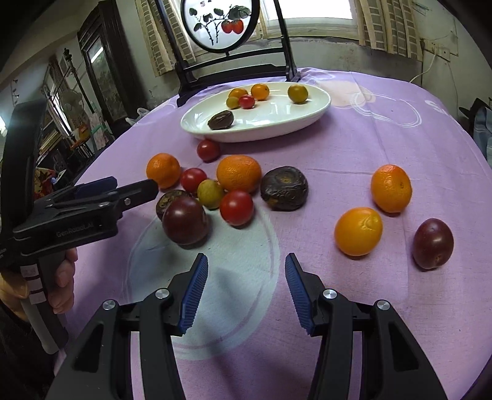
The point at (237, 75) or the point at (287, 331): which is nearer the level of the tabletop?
the point at (287, 331)

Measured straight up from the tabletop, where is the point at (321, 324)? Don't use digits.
fifty-four millimetres

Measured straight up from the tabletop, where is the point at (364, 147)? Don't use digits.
zero millimetres

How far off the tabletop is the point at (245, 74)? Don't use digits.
thirty-eight millimetres

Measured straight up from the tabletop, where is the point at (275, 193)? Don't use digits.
nineteen millimetres

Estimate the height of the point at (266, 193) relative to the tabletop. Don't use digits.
eighteen millimetres

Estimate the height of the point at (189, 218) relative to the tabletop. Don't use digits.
thirty-two millimetres

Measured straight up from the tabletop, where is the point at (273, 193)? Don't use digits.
nineteen millimetres

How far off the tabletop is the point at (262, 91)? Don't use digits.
twenty-five millimetres

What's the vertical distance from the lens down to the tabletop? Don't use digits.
one hundred thirty-six millimetres

